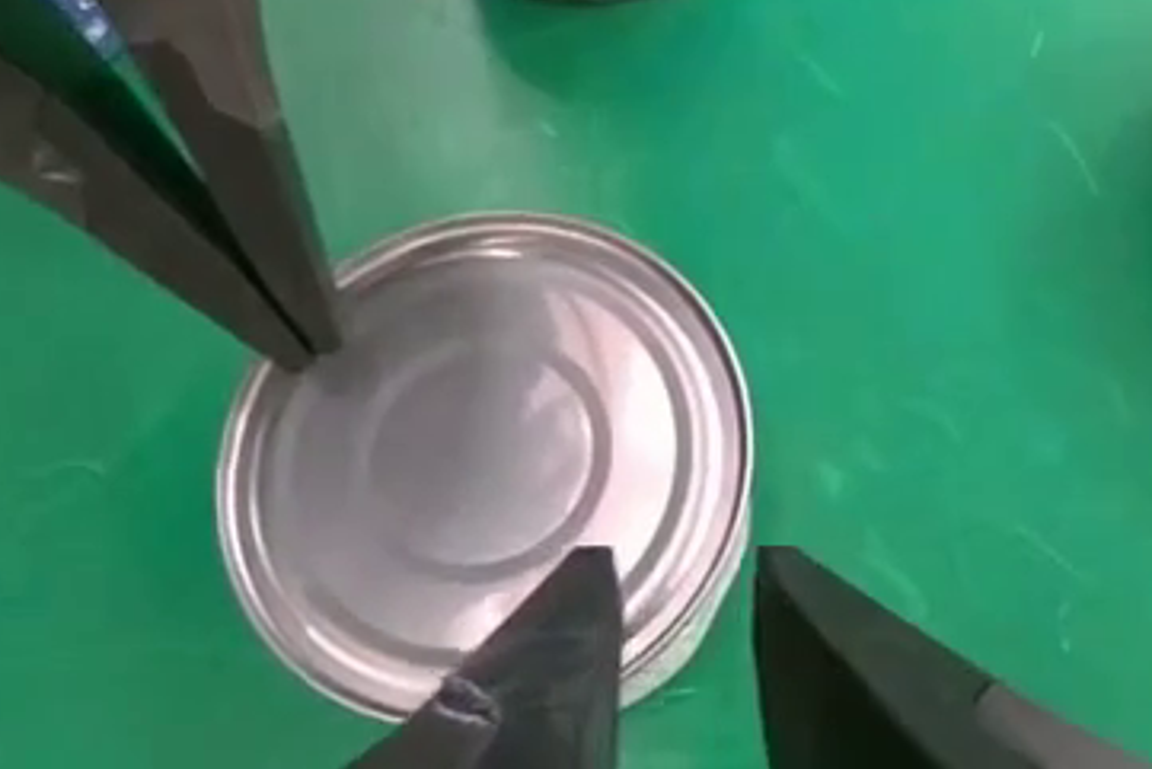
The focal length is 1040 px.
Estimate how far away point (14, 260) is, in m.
0.23
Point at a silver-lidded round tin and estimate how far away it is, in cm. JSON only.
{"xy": [480, 464], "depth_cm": 16.1}
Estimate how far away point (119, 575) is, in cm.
20.1
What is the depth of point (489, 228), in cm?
17.3
